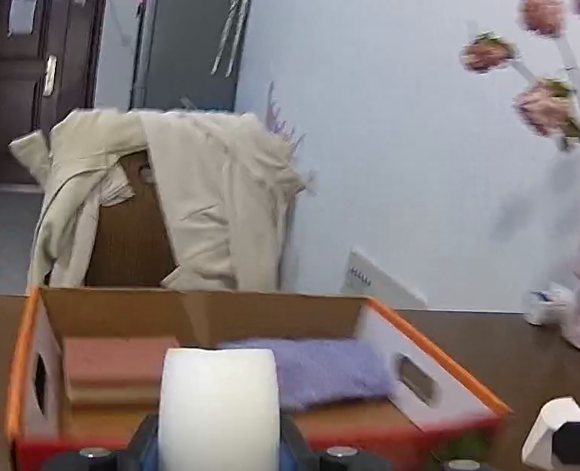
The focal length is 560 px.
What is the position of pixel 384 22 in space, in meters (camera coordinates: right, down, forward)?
(0.285, -0.623, 1.552)

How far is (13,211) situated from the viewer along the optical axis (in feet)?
11.99

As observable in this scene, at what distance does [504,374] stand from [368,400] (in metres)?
0.21

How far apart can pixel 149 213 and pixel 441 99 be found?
0.73 metres

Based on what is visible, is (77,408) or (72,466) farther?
(77,408)

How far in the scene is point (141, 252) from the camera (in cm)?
111.0

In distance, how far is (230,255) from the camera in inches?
44.51

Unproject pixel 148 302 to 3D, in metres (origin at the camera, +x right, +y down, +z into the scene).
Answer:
(-0.125, 0.059, 0.486)

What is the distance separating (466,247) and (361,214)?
19.63 inches

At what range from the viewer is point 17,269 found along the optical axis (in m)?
2.63

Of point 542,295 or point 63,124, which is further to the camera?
point 63,124

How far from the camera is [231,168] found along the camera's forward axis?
114.3cm

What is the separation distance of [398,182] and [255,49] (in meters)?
1.57

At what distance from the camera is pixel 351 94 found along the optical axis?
1.74 meters

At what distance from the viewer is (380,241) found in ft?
5.03

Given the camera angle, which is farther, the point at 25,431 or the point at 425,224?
the point at 425,224

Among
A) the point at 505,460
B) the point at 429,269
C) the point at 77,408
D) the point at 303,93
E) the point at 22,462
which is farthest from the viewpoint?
the point at 303,93

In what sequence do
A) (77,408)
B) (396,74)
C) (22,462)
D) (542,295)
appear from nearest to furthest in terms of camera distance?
(22,462) < (77,408) < (542,295) < (396,74)

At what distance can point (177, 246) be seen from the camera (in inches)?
43.82

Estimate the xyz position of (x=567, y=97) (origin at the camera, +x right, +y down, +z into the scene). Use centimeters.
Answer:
(38.0, -19.2, 68.2)

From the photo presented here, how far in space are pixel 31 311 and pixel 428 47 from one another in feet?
4.01

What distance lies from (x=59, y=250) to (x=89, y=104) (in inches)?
146.11

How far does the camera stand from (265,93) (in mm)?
2558
